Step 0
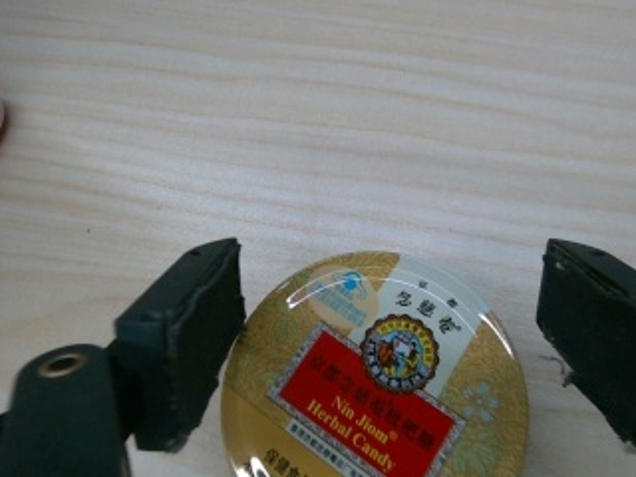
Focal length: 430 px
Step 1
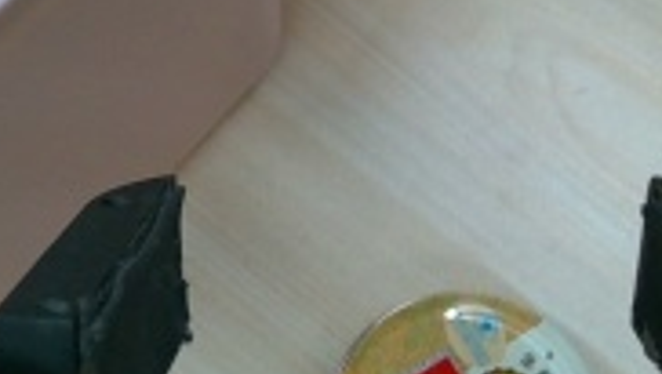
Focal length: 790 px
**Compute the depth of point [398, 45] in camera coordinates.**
Around 25.3 cm

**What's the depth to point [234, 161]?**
Around 24.1 cm

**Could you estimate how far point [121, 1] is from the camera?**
Around 14.2 cm

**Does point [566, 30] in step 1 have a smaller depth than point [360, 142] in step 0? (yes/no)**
No

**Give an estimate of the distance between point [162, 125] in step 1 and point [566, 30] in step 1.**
Around 13.6 cm

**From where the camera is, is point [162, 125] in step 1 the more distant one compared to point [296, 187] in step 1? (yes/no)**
No

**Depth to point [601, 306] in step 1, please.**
Around 23.2 cm

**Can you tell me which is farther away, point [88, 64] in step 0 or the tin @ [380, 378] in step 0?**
Point [88, 64] in step 0

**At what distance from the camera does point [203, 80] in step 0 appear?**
Around 16.9 cm

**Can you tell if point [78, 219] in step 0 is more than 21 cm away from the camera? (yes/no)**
No

